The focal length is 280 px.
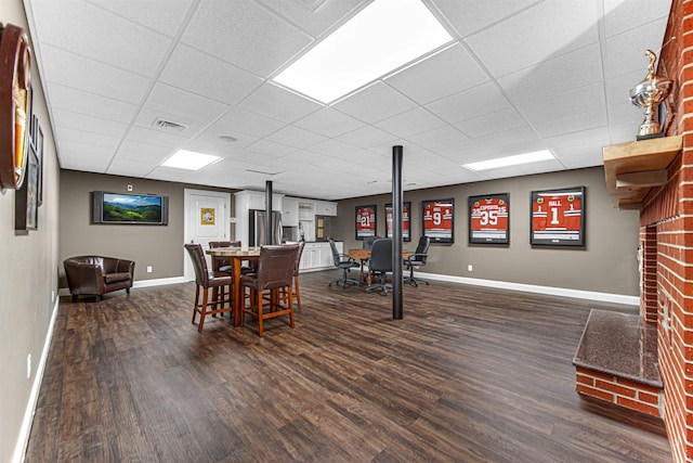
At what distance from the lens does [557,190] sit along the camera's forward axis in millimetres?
5312

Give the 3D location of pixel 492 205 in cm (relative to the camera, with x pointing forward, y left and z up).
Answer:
(616, -320, 57)

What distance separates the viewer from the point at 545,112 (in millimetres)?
2742

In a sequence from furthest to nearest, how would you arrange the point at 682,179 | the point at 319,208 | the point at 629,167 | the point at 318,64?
the point at 319,208
the point at 318,64
the point at 629,167
the point at 682,179

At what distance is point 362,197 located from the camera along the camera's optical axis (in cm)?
903

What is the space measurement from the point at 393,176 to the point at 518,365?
2547 mm

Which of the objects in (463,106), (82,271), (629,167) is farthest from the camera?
(82,271)

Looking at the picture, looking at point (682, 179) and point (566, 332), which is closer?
point (682, 179)

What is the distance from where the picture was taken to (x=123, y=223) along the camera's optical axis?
19.1ft

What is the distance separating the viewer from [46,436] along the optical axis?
1.57 meters

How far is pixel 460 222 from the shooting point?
21.9 feet

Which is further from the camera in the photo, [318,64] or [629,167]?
[318,64]

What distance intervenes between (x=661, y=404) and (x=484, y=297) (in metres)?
3.38

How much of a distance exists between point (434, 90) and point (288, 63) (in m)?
1.20

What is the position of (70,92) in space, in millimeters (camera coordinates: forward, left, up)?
(2385, 2343, 1178)

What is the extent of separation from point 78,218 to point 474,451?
7148mm

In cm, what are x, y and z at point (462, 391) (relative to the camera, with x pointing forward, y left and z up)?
(202, -84, -115)

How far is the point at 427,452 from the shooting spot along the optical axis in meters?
1.45

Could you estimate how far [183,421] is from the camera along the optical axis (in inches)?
67.2

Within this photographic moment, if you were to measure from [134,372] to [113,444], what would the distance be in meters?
0.91

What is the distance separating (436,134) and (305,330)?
2803 mm

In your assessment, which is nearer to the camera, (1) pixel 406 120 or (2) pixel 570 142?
(1) pixel 406 120

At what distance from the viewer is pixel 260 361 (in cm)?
250
